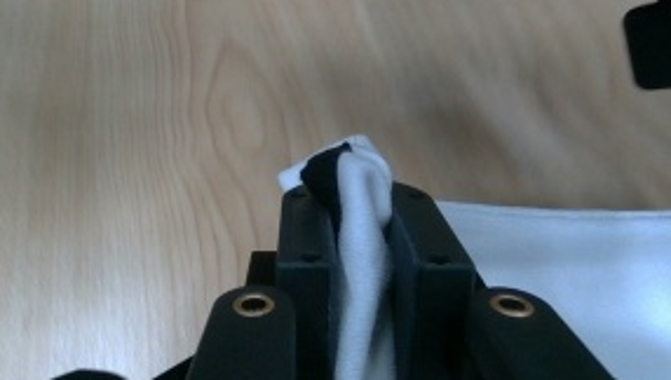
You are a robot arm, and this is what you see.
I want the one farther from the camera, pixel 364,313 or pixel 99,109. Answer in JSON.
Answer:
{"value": "pixel 99,109"}
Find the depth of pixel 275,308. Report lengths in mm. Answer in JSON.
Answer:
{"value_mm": 70}
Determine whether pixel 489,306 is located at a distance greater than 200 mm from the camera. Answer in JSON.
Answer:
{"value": false}
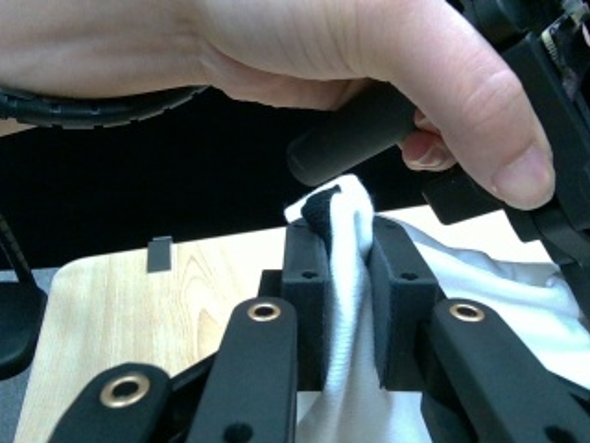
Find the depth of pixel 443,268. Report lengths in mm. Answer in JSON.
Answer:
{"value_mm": 128}
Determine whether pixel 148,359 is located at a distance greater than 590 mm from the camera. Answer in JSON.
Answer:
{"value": false}
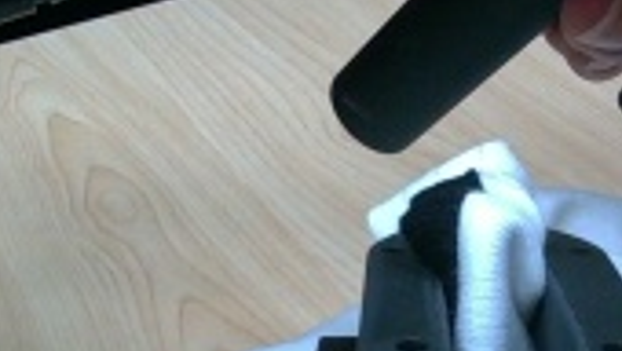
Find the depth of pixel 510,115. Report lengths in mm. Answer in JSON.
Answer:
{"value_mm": 341}
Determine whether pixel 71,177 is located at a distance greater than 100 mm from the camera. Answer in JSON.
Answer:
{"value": true}
